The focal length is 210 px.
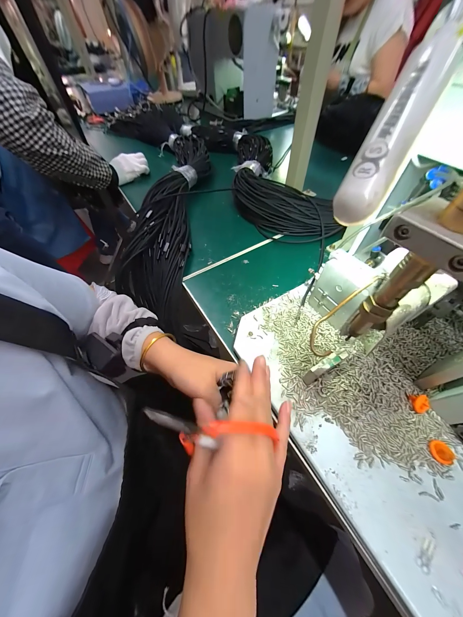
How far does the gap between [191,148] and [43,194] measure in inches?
38.73

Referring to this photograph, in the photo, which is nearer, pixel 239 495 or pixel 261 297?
pixel 239 495

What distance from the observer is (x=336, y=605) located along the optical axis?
31.2 centimetres

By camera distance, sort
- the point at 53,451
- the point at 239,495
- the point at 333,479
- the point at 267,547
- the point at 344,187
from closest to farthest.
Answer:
the point at 344,187
the point at 239,495
the point at 53,451
the point at 333,479
the point at 267,547

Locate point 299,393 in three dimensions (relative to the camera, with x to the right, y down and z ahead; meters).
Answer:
(0.080, 0.101, 0.248)

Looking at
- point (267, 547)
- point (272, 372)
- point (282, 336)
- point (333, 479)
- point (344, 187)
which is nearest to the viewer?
point (344, 187)

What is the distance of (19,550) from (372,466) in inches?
11.25

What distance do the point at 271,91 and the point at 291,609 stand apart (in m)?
1.450

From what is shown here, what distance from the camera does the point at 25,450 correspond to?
151 millimetres

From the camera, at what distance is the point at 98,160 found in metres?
0.513

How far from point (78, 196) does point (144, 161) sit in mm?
590

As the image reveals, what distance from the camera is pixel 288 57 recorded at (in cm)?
91.3

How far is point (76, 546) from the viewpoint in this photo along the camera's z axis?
0.153 m

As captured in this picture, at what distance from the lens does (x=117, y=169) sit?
1.879 feet

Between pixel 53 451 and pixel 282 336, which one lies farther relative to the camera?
pixel 282 336

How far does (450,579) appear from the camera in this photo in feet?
0.551

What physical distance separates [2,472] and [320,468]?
0.837 feet

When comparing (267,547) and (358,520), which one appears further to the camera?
(267,547)

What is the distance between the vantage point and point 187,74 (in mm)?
1195

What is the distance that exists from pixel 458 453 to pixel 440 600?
118 millimetres

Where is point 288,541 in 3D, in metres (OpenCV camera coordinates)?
(0.093, 0.377, 0.340)

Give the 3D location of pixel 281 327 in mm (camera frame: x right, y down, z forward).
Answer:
(71, 27, 300)

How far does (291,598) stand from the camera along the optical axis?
299 millimetres
